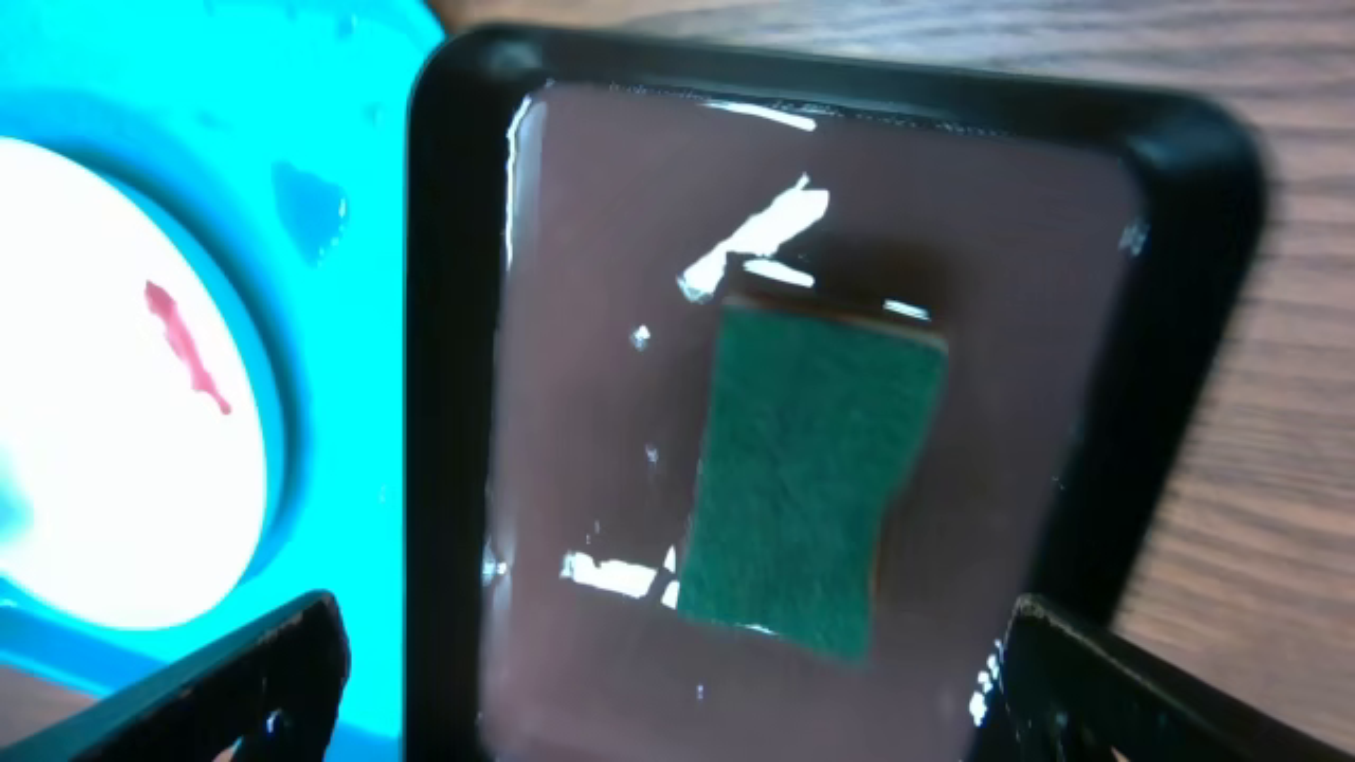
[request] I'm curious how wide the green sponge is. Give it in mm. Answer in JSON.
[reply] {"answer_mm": 50}
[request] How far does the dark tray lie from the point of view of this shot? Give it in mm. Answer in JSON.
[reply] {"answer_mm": 150}
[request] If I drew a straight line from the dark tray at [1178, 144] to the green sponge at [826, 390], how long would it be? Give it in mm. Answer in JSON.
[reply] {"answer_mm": 94}
